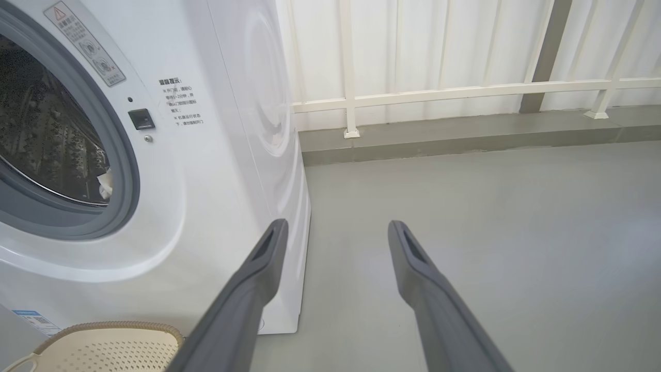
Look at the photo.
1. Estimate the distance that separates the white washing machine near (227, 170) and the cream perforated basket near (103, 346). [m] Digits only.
0.454
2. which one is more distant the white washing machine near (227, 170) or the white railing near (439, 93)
white railing
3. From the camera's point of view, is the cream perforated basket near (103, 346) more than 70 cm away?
no
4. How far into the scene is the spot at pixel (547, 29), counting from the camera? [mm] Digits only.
907
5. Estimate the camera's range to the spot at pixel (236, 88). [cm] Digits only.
29.5
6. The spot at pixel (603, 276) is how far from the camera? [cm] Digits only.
52.8
